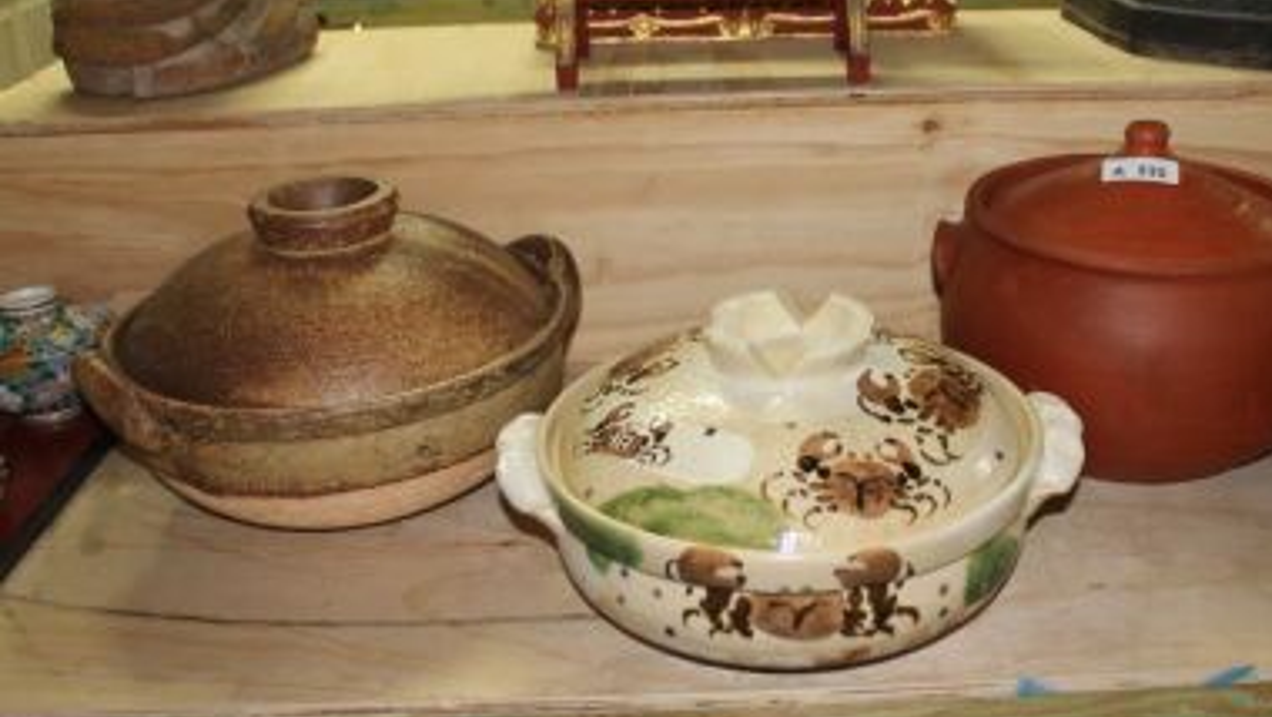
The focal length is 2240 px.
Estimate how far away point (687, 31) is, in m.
1.64
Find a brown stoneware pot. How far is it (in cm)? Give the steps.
Position in the image: (336, 360)
Edges: (95, 407), (577, 306)
Apparent size = √((577 - 95)² + (407 - 306)²) = 492 px
True size ≈ 27.5 cm
Distance from the camera = focal length × true size / apparent size = 2240 × 27.5 / 492 = 125.2 cm
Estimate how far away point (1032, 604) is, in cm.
124.0
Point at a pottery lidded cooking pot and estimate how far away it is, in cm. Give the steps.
Position in the image: (788, 487)
Edges: (507, 494), (1076, 474)
Apparent size = √((1076 - 507)² + (494 - 474)²) = 569 px
True size ≈ 29.2 cm
Distance from the camera = focal length × true size / apparent size = 2240 × 29.2 / 569 = 115.0 cm
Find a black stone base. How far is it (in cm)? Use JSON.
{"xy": [1250, 18], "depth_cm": 151.5}
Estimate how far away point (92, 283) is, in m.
1.50
